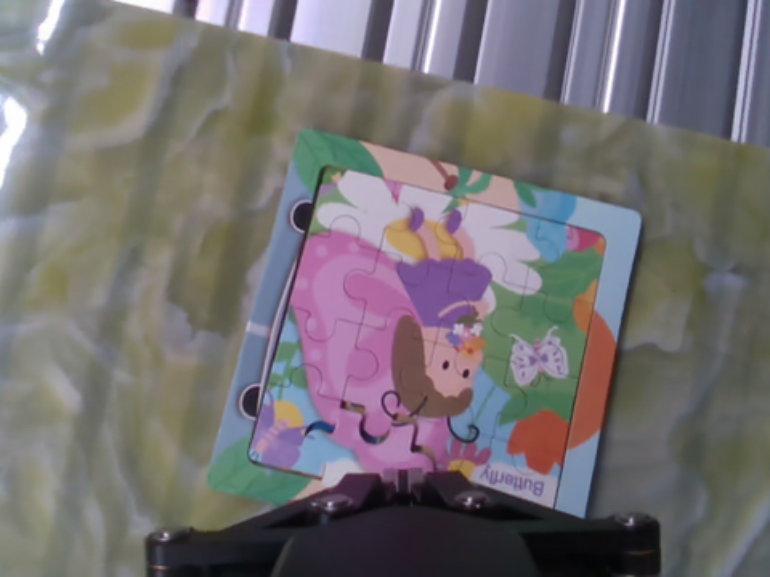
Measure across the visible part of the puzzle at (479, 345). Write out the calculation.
Actual size ≈ 13.8 cm
Edge pixels: (277, 306), (609, 370)
Size in the image = √((609 − 277)² + (370 − 306)²) = 338 px
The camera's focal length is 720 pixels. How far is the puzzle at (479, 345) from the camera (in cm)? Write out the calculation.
Depth = focal length × actual size ÷ size in the image = 720 × 13.8 ÷ 338 = 29.4 cm
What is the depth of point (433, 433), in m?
0.289
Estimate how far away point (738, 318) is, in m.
0.312
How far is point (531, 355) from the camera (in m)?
0.296
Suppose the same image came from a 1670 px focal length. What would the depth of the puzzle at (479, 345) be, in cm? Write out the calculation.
Depth = focal length × actual size ÷ size in the image = 1670 × 13.8 ÷ 338 = 68.2 cm
